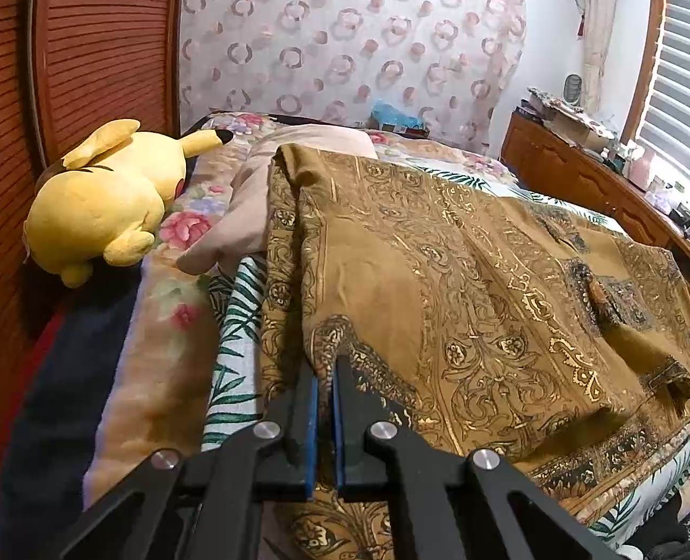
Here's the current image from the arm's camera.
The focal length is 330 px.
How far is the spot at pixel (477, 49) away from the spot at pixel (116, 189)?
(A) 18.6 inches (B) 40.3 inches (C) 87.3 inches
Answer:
(C) 87.3 inches
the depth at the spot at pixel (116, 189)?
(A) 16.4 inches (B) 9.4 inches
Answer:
(A) 16.4 inches
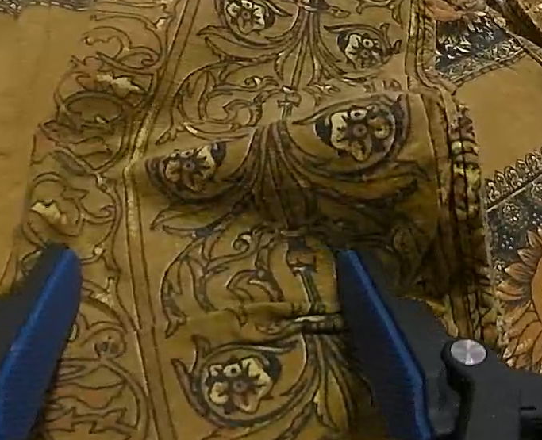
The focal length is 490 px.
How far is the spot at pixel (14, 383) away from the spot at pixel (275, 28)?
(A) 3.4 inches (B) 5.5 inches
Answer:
(B) 5.5 inches
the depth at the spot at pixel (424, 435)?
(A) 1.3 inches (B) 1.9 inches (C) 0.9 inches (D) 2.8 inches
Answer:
(D) 2.8 inches
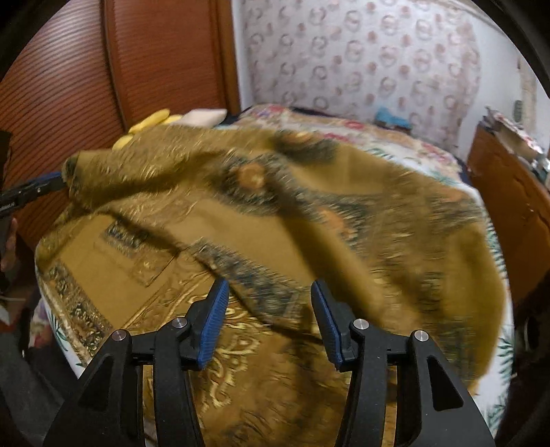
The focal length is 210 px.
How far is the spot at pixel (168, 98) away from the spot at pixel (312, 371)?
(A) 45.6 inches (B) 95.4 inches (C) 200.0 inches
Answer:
(A) 45.6 inches
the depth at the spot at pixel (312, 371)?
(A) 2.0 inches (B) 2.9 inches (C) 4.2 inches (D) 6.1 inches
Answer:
(C) 4.2 inches
